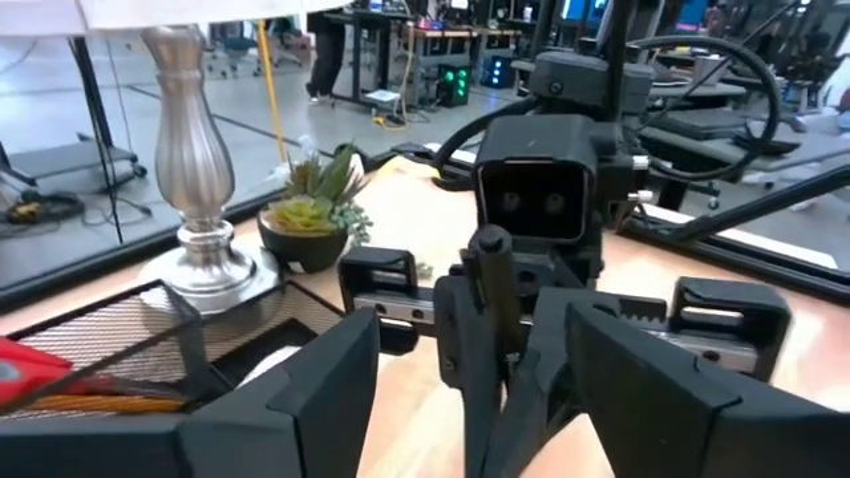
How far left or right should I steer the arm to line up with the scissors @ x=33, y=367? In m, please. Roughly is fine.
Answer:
0.21 metres to the left
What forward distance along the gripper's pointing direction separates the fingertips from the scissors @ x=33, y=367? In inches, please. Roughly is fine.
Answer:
about 3 inches
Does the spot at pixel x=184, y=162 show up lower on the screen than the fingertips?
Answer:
no
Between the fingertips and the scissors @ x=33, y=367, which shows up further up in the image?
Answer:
the fingertips
